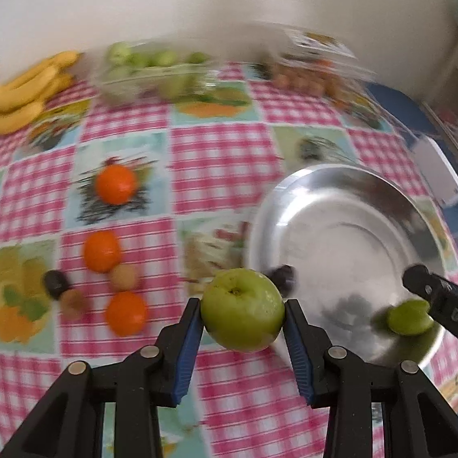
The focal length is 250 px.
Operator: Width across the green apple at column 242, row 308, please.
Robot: about 3.6 centimetres
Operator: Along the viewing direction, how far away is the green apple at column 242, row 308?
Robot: about 9.7 centimetres
